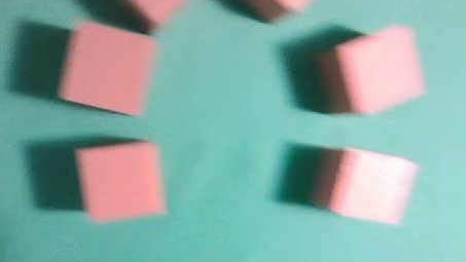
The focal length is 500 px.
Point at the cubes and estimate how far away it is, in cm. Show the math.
Location: (119, 180)
Edge pixels: (81, 186), (160, 176)
Size in the image = √((160 - 81)² + (186 - 176)²) = 80 px
True size ≈ 3.4 cm
Depth = focal length · true size / size in the image = 500 · 3.4 / 80 = 21.2 cm
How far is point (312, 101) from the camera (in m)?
0.263
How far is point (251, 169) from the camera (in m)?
0.262
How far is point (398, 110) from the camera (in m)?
0.282
